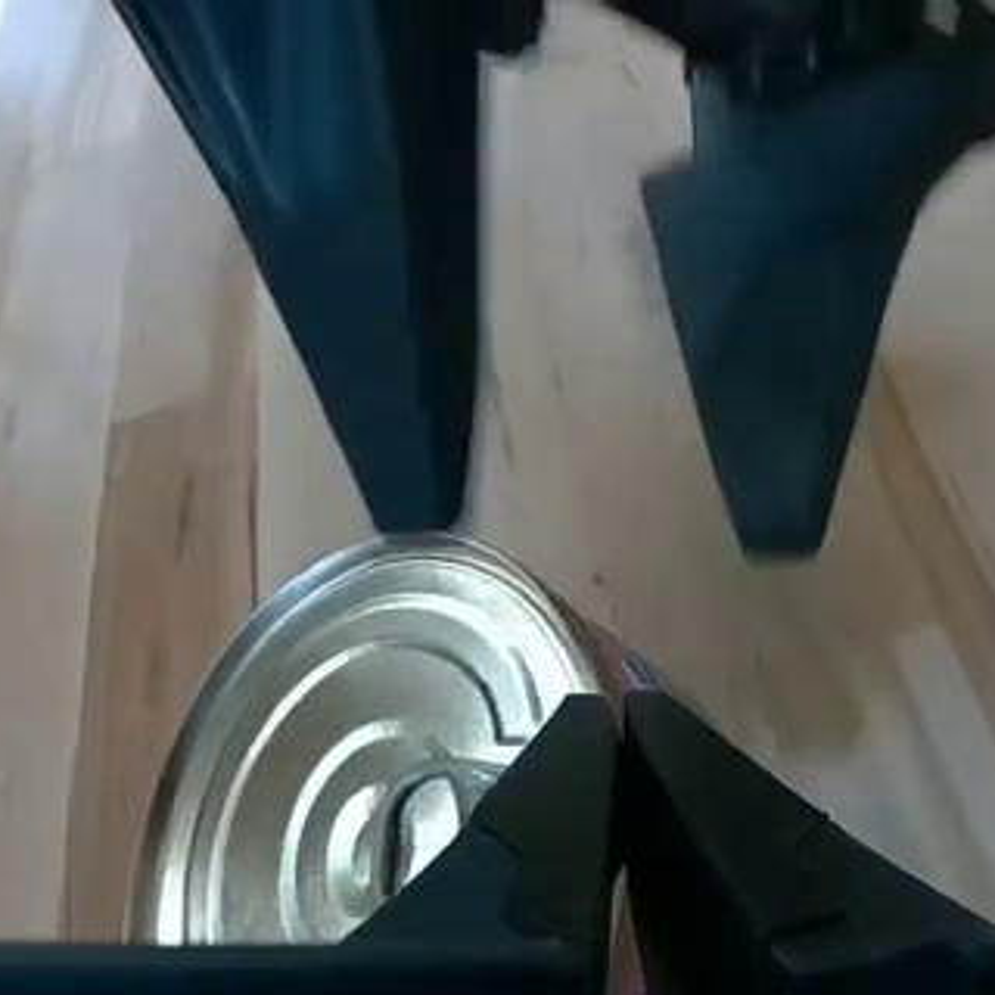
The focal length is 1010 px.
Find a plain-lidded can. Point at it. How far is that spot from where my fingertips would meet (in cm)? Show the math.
Where the fingertips would meet: pixel (622, 745), depth ≈ 11.0 cm
Plain-lidded can: pixel (408, 657), depth ≈ 13.1 cm
Ahead = object depth - fingertip depth = 13.1 - 11.0 = 2.1 cm
Right of the fingertips ≈ -2.6 cm
Down from the fingertips ≈ -0.8 cm
Distance = sqrt(ahead^2 + right^2 + down^2) = sqrt(2.1^2 + (-2.6)^2 + (-0.8)^2) = 3.4 cm
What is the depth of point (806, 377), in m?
0.145
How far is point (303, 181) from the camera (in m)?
0.103
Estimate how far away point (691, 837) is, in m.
0.074
